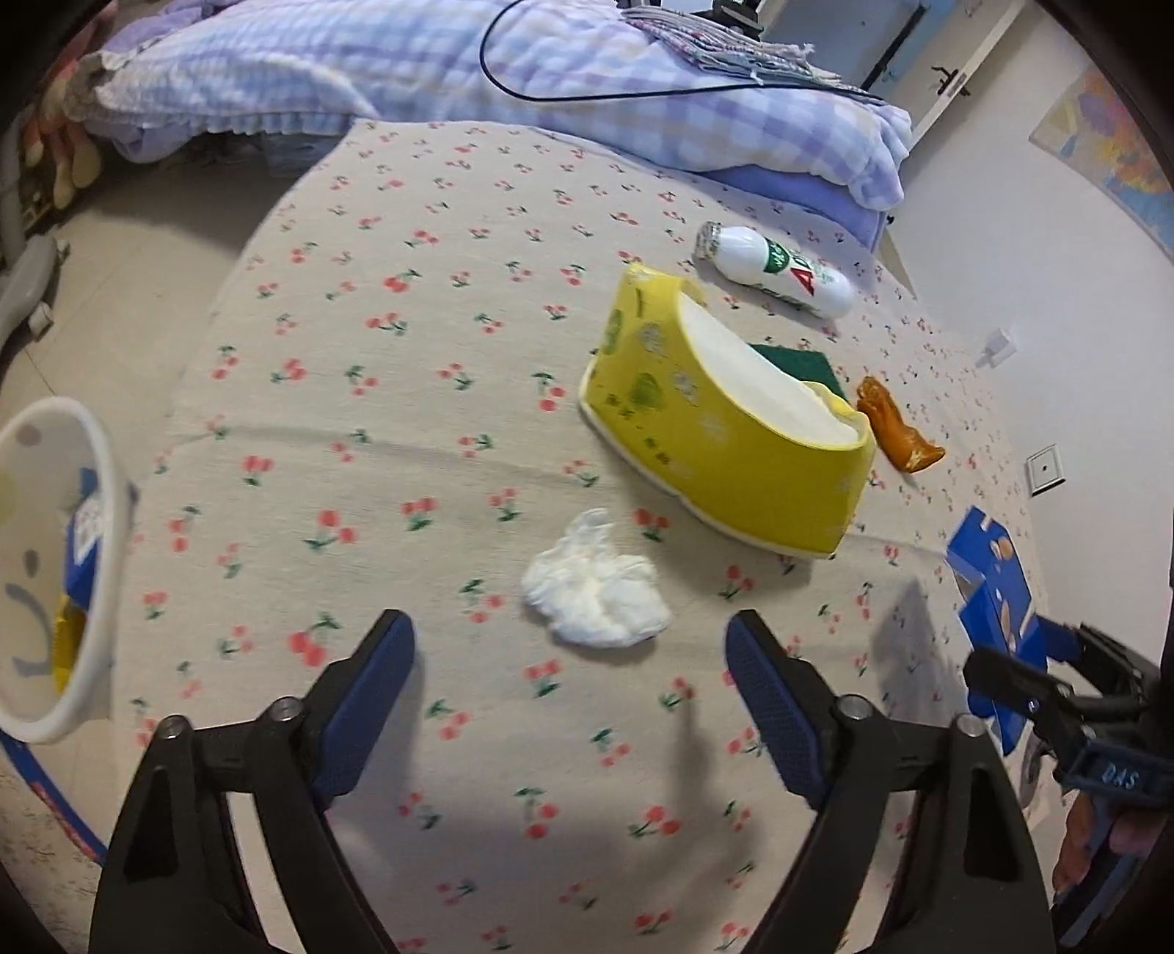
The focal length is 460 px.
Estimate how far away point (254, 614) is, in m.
0.12
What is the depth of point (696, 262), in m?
0.26
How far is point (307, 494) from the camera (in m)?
0.14
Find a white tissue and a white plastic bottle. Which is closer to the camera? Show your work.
White tissue: at (596, 597), depth ~ 14.2 cm
White plastic bottle: at (743, 256), depth ~ 23.5 cm
Depths: 14.2 < 23.5
Answer: white tissue
